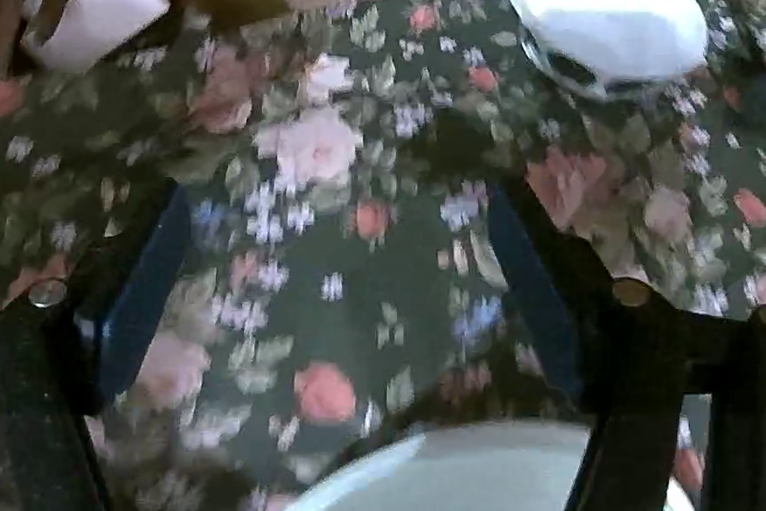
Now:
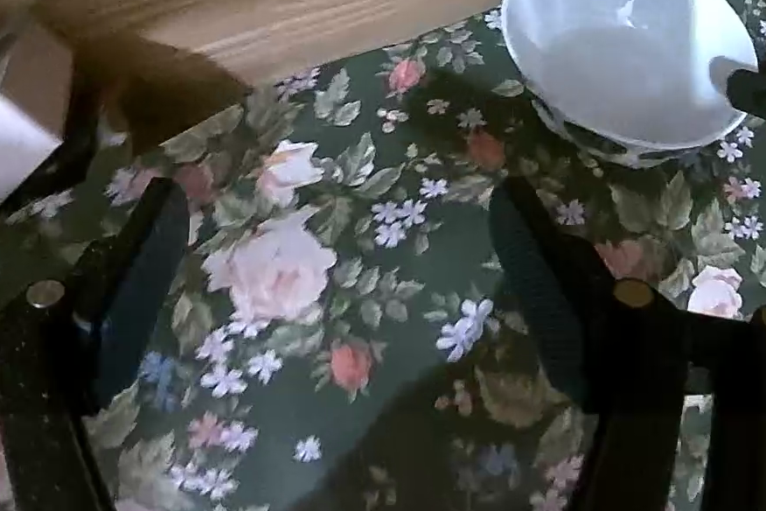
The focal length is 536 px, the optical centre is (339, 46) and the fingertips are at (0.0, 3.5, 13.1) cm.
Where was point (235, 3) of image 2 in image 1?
out of view
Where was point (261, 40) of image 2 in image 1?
out of view
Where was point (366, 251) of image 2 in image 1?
[388, 137]
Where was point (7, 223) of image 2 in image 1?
[116, 65]
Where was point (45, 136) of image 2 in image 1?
[158, 0]
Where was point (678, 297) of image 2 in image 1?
[636, 208]
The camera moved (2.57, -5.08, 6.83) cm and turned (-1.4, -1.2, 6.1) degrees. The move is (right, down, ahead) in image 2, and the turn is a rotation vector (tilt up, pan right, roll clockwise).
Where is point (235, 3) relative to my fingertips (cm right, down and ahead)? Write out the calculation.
In image 1: out of view, so can't triangulate
Depth: about 25.5 cm
Right of the camera = (x - centre x) * depth / focal length = (235 - 339) * 25.5 / 536 = -4.9 cm
Down from the camera = (y - centre y) * depth / focal length = (3 - 46) * 25.5 / 536 = -2.0 cm
From the fingertips = (right, down, depth) - fingertips = (-4.9, -2.0, 25.5) - (0.0, 3.5, 13.1) = (-4.9, -5.5, 12.4) cm
Would the fingertips close on that exact spot? no
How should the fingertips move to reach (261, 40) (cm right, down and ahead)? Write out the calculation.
In image 1: out of view, so can't triangulate
Depth: about 27.6 cm
Right of the camera = (x - centre x) * depth / focal length = (261 - 339) * 27.6 / 536 = -4.0 cm
Down from the camera = (y - centre y) * depth / focal length = (40 - 46) * 27.6 / 536 = -0.3 cm
From the fingertips = (right, down, depth) - fingertips = (-4.0, -0.3, 27.6) - (0.0, 3.5, 13.1) = (-4.0, -3.8, 14.5) cm
Would the fingertips close on that exact spot? no
